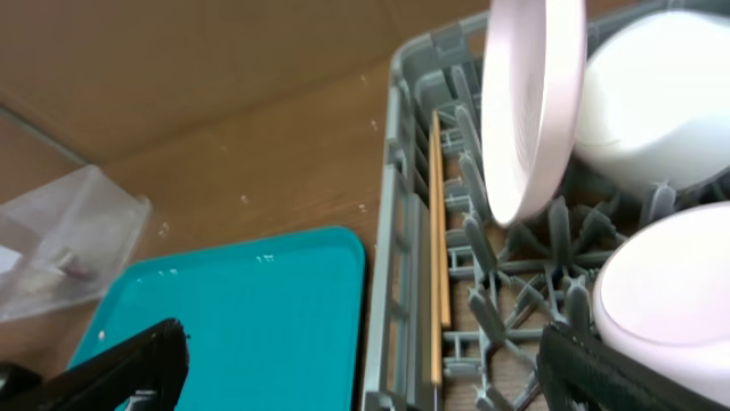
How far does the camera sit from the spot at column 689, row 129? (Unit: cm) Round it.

20 centimetres

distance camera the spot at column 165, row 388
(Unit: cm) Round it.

9 centimetres

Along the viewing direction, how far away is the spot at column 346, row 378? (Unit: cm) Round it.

31 centimetres

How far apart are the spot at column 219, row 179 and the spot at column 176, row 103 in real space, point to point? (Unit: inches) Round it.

9 inches

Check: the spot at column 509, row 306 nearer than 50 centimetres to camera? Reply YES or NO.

YES

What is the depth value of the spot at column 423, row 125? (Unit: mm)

402 millimetres

